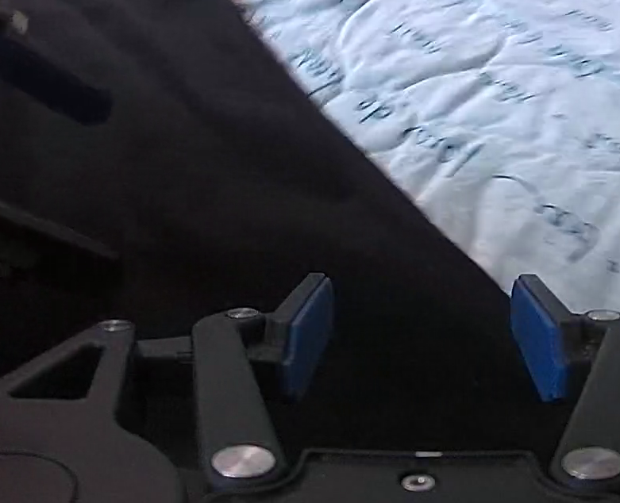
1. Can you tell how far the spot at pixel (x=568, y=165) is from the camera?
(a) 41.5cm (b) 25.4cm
b
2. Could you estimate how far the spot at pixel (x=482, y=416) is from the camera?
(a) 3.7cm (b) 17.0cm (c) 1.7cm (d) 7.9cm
b
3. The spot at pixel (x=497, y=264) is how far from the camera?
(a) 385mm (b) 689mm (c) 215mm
c
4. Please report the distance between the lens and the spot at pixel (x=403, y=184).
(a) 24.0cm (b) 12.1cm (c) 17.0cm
a
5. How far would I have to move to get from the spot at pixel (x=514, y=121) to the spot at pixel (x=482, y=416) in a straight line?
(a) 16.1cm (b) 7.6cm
a
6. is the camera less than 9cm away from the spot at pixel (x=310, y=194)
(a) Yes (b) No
b
